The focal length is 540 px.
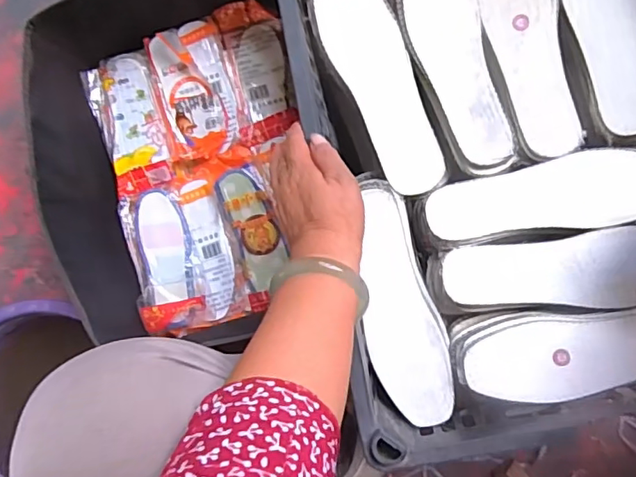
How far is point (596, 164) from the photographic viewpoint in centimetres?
48.9

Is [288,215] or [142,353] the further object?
[288,215]

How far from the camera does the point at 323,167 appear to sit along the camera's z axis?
1.394ft

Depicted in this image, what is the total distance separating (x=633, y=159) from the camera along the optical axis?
18.87 inches

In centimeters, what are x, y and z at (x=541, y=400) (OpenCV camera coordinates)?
(19.5, 14.2, 46.3)

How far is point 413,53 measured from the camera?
51.9 centimetres

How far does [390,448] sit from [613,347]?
0.211m

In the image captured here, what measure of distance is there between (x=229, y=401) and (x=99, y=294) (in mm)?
359

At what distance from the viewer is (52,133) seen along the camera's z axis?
634mm

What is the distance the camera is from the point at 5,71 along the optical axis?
82.6 cm

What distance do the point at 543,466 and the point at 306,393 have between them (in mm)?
503

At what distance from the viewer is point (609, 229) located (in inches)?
19.06

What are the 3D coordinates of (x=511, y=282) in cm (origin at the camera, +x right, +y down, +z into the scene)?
(18.0, 4.1, 49.3)

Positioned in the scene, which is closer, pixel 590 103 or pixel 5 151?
pixel 590 103

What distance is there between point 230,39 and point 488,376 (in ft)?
1.772

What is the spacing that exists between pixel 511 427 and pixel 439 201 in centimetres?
20.8

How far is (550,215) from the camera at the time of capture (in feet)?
1.632

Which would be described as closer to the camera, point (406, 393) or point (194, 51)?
point (406, 393)

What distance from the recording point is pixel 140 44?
2.403 feet

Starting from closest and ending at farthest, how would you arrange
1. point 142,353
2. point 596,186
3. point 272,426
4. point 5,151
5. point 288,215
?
point 272,426
point 142,353
point 288,215
point 596,186
point 5,151

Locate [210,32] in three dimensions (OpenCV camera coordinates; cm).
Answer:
(-14.3, -27.7, 72.6)

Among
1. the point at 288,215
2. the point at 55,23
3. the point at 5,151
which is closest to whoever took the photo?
the point at 288,215

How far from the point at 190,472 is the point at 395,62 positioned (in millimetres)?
406
